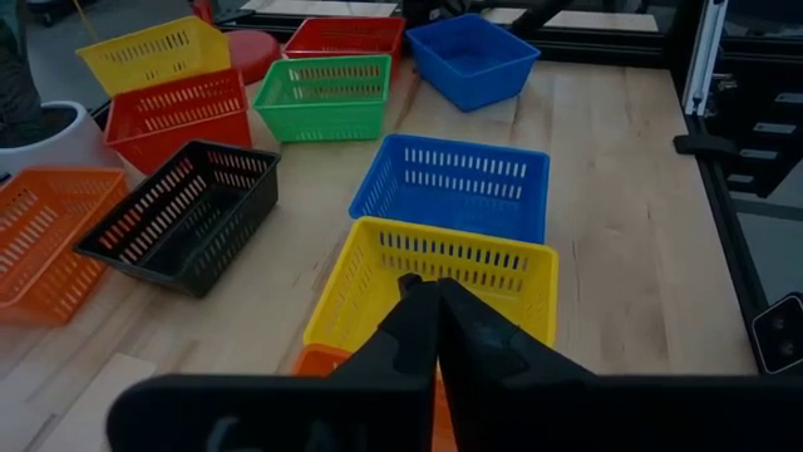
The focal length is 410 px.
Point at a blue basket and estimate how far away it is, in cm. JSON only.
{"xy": [461, 186], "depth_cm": 41.6}
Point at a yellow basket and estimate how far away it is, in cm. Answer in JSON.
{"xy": [177, 50], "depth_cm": 53.7}
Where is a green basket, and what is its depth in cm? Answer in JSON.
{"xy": [349, 83], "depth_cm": 57.3}
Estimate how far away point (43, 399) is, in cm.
29.9
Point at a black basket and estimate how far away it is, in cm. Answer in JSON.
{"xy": [173, 232], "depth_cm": 40.9}
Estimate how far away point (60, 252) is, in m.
0.33
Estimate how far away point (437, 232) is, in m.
0.31
